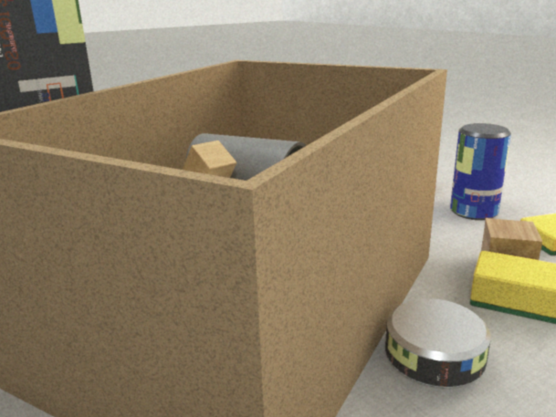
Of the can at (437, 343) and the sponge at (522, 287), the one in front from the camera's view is the can.
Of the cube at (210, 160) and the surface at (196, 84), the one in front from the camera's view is the cube at (210, 160).
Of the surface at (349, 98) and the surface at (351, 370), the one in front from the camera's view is the surface at (351, 370).
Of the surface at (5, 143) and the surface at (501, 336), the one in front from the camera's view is the surface at (5, 143).
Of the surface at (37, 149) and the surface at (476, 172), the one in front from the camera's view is the surface at (37, 149).
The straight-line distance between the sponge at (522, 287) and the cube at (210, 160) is 31.9 centimetres.
